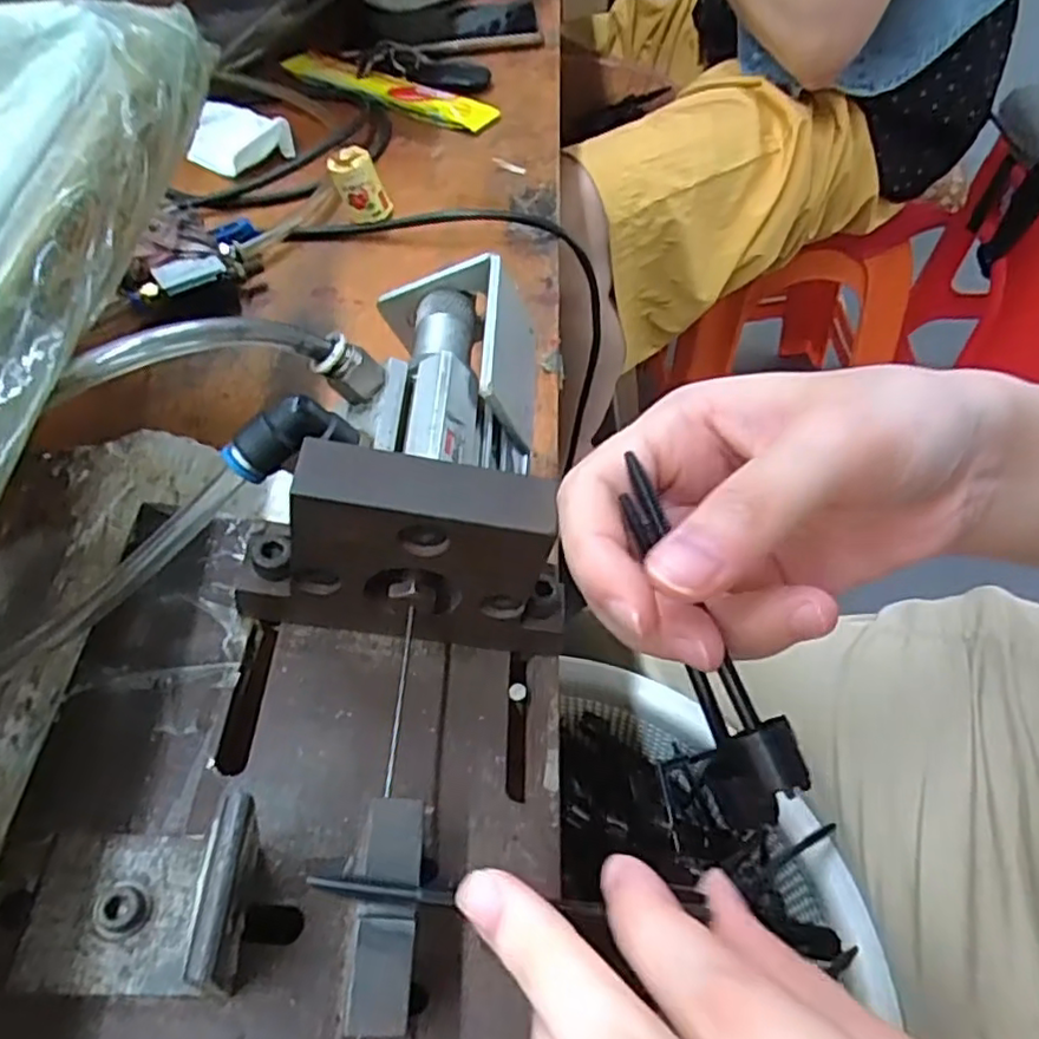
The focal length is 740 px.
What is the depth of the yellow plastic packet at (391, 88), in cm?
55.9
